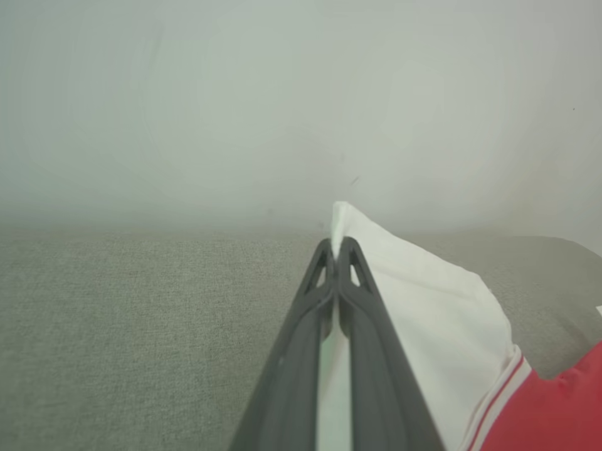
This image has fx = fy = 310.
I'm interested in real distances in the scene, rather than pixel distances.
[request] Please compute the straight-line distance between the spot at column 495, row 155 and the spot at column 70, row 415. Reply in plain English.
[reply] Best guess: 0.636 meters.
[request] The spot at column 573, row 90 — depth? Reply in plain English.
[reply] Approximately 0.478 meters.
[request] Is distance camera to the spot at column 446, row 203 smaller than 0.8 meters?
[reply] yep
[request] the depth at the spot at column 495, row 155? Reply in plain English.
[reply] Looks like 0.520 meters.
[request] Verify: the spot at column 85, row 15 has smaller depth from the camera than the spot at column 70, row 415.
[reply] nope
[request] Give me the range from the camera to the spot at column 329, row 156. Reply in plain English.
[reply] The camera is 0.439 meters from the spot at column 329, row 156.
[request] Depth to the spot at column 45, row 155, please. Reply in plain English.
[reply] Somewhere near 0.347 meters.
